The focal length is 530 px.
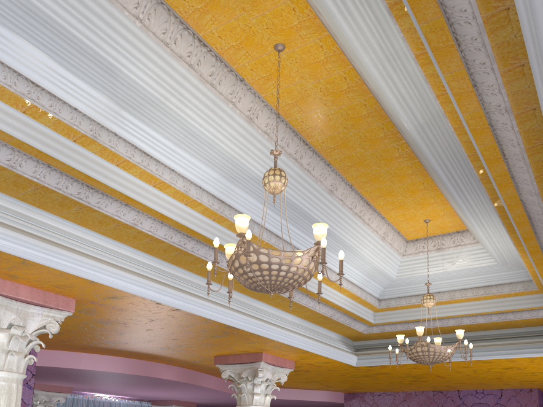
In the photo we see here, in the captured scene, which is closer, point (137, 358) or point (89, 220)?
point (89, 220)

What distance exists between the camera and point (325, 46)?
15.7 feet

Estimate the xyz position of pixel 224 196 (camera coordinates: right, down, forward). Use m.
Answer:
(-0.50, -0.07, 5.79)

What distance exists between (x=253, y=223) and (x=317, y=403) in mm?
10003

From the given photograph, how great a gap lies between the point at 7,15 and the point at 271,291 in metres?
2.51

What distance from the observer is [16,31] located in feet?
12.9

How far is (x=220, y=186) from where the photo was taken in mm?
5696

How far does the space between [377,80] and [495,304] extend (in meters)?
5.30

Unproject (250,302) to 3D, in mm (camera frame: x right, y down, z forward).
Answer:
(-294, 1392, 7535)

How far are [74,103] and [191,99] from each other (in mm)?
960

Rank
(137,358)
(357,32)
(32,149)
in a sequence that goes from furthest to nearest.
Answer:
(137,358), (32,149), (357,32)

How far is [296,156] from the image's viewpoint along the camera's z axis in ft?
19.6

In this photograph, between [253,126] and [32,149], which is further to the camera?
[253,126]

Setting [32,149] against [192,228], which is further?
[192,228]

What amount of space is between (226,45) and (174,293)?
2.54m

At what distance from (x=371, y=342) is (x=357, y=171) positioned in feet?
15.4

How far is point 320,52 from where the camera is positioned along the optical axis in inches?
191

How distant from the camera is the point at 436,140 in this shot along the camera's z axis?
504 cm

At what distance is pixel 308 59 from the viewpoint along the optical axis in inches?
194

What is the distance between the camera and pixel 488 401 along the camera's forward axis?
40.5 ft

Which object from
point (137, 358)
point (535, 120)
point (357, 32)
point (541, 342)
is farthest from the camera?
point (137, 358)

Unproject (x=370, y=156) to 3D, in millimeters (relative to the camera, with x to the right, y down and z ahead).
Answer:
(1097, -489, 6273)

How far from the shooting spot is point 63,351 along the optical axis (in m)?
8.98
